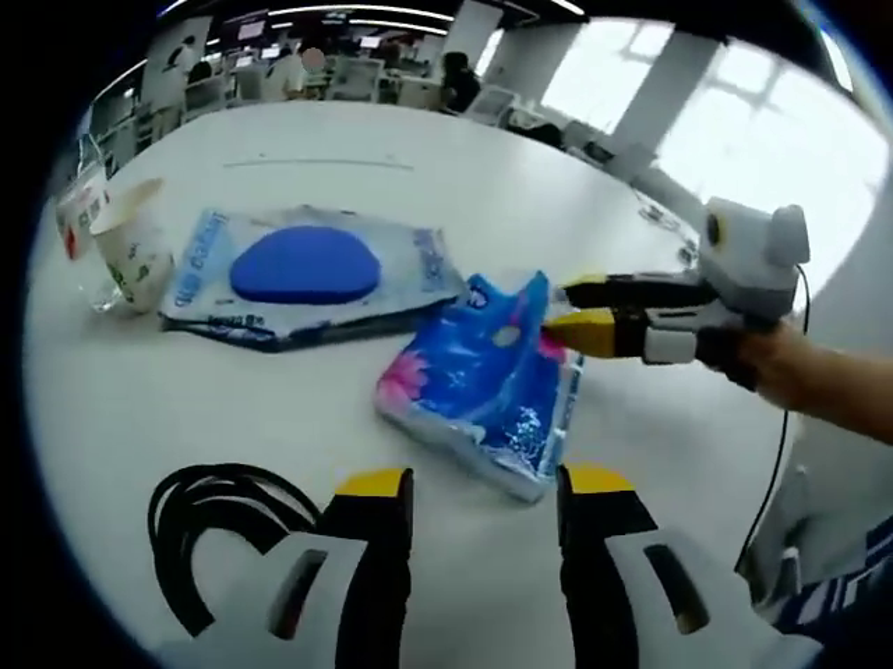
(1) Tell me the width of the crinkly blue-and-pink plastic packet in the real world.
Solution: around 10.9 cm
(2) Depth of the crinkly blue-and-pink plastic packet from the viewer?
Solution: around 14.7 cm
